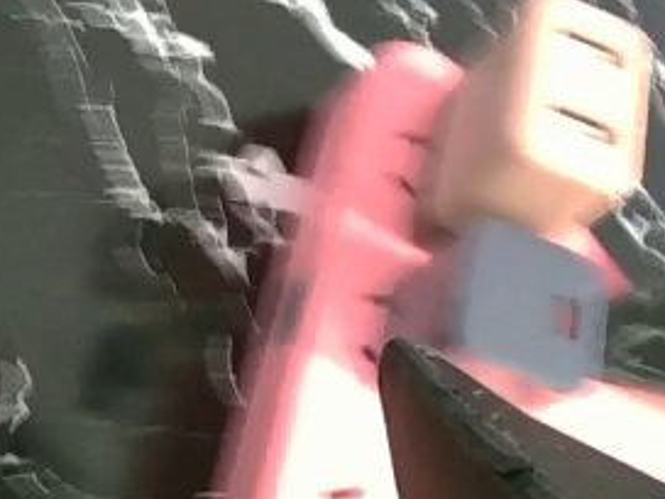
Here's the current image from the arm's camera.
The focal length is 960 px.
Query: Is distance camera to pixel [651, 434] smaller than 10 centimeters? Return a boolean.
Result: false
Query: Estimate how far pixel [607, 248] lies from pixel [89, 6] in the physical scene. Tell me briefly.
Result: In the real scene, pixel [89, 6] and pixel [607, 248] are separated by 20.7 centimeters, point to point.
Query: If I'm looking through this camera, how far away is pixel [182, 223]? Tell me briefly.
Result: Measured from the camera, pixel [182, 223] is 21.0 centimeters away.
